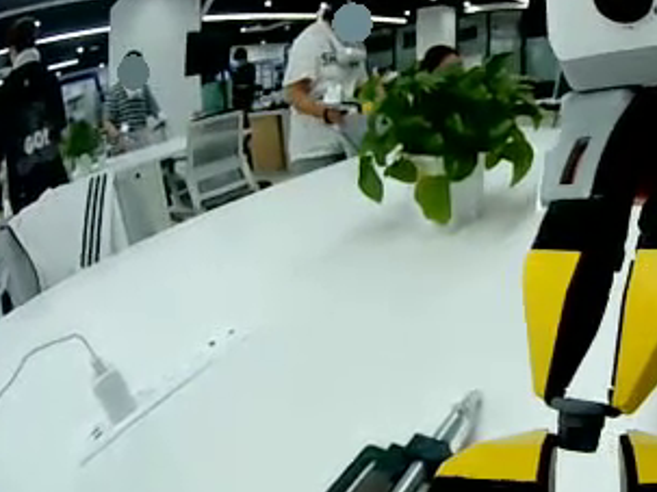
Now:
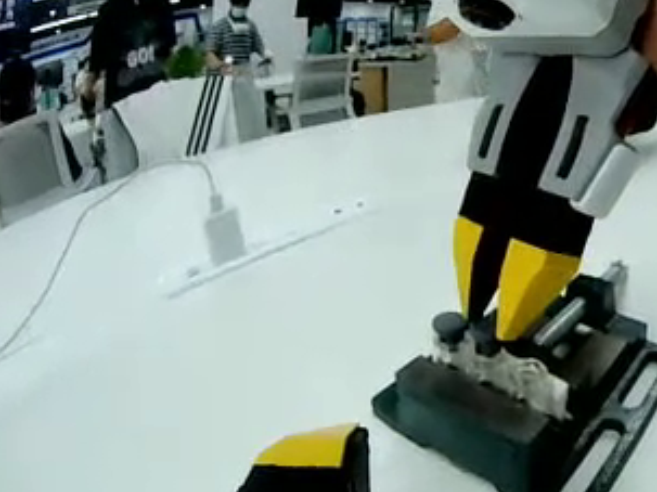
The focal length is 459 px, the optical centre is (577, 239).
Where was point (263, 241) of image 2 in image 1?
[151, 389]
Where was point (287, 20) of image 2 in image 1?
[178, 79]
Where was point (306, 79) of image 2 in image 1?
[199, 142]
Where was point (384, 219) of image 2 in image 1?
[255, 347]
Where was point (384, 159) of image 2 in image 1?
[259, 257]
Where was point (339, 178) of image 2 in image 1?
[216, 291]
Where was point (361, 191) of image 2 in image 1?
[235, 308]
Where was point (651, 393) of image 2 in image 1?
out of view
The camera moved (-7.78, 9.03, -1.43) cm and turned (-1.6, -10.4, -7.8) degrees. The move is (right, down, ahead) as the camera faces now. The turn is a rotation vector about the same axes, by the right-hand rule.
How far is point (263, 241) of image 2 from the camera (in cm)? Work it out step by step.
In image 1: (151, 389)
Lens distortion: too large to triangulate
Depth ≈ 42.3 cm
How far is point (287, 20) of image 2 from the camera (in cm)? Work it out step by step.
In image 1: (178, 79)
Lens distortion: too large to triangulate
Depth ≈ 391.6 cm
